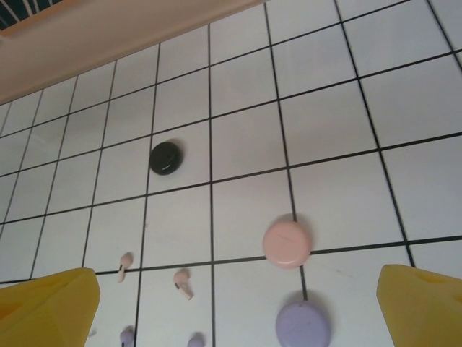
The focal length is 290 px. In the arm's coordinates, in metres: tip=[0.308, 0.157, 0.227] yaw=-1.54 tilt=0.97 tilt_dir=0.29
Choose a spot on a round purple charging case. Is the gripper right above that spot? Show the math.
Round purple charging case: pixel (302, 327)
Where the gripper would land: (318, 304)
Error right in the image: about -0.016 m
Error up in the image: about -0.019 m
Image right, in the arm's axes = (cos(yaw), sin(yaw)) = (cos(-1.54), sin(-1.54)) = (0.031, -1.000)
Image up, in the arm's axes = (-sin(yaw), cos(yaw)) = (1.000, 0.031)
Move = error right * image right + error up * image up = -0.016 * (0.031, -1.000) + (-0.019) * (1.000, 0.031) = (-0.019, 0.015) m
Goal = tip + move = (0.308, 0.157) + (-0.019, 0.015) = (0.289, 0.172) m
Distance to move = sqrt((-0.019)^2 + 0.015^2) = 0.024 m
Lined up (within 0.02 m)? 0.024 >= 0.02, so no
